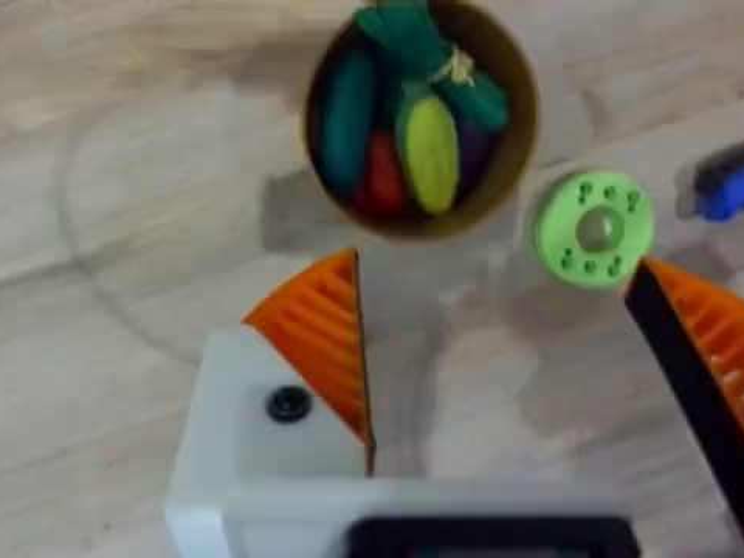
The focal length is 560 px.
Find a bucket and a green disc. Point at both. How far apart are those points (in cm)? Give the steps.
Bucket: pixel (468, 25), depth ≈ 36.1 cm
Green disc: pixel (592, 227), depth ≈ 43.2 cm
Gap in the image plane ≈ 16.3 cm
Depth gap = 43.2 - 36.1 = 7.1 cm
Straight-line distance = sqrt(gap in the image plane^2 + depth gap^2) = sqrt(16.3^2 + 7.1^2) = 17.8 cm
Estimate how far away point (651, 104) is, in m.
0.443
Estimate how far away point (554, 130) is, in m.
0.438
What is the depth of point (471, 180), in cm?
38.3
